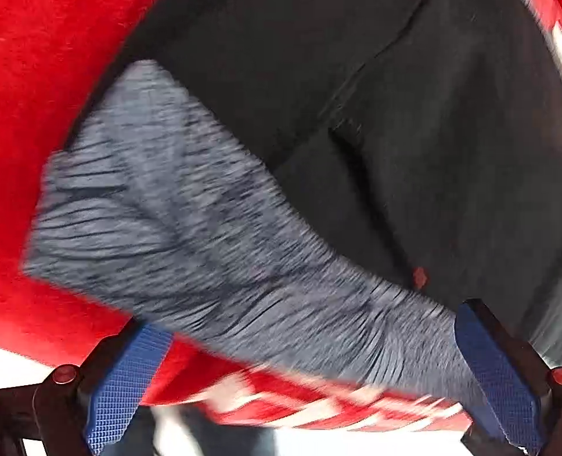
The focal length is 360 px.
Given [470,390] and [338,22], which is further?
[470,390]

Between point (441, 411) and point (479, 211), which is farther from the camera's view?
point (441, 411)

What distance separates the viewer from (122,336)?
88mm

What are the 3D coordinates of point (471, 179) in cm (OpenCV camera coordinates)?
(8.0, -1.9, 13.4)

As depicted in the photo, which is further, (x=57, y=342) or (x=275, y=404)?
(x=275, y=404)

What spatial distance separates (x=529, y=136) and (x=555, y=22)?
31.0 cm

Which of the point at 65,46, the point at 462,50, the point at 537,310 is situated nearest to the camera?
the point at 65,46

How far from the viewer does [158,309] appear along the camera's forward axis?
9.0 cm

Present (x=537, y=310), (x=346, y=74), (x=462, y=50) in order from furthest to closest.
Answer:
1. (x=537, y=310)
2. (x=462, y=50)
3. (x=346, y=74)

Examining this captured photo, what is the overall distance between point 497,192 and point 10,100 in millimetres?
187

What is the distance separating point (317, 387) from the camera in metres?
0.151

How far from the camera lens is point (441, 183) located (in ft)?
0.415

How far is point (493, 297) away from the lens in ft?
0.492

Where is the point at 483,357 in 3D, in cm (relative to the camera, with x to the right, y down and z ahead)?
(5.5, 3.8, 8.4)

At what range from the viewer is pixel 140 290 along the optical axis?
0.088 meters

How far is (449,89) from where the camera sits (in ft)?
0.400

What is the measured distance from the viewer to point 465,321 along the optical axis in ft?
0.318

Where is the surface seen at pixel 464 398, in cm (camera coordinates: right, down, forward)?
(9.7, 9.6, 16.1)

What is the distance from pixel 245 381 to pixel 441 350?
83 millimetres

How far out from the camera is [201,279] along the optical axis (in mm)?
93

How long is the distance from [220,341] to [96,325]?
0.045 metres

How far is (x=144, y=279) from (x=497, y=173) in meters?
0.149

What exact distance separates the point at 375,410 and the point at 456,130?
153 millimetres
